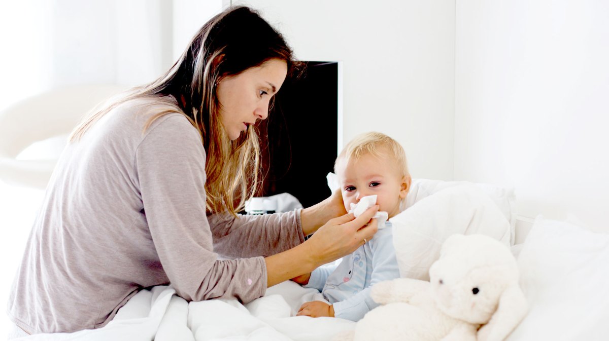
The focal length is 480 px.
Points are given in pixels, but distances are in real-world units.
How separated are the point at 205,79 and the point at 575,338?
33.0 inches

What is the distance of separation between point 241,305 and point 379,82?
1595 mm

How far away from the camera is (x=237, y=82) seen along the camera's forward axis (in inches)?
43.9

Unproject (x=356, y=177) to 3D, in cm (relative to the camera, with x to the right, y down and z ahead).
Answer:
(13, 2, 125)

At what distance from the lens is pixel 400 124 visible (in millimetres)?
2363

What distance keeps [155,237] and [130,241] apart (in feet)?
0.29

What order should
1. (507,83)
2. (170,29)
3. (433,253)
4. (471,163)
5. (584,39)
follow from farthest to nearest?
(170,29), (471,163), (507,83), (584,39), (433,253)

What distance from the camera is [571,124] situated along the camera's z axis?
1.23m

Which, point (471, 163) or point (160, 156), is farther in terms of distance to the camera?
point (471, 163)

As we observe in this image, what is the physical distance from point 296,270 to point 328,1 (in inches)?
62.2

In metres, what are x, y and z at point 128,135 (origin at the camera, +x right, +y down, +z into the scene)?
(-0.35, -0.07, 0.96)

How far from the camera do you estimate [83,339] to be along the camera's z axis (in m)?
0.82

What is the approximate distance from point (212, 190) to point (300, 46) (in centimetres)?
120

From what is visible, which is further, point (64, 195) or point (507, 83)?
point (507, 83)

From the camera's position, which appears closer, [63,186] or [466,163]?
[63,186]

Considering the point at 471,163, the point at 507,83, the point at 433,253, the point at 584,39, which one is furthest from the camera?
the point at 471,163

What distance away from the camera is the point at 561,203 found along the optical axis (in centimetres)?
126

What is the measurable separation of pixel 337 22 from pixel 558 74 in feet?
4.00

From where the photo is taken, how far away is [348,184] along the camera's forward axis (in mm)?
1281

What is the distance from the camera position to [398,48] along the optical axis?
2340mm

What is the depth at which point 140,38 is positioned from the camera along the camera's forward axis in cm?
274

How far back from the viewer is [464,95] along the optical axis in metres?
2.15

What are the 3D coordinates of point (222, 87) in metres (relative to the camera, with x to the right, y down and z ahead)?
(-0.19, -0.19, 1.11)
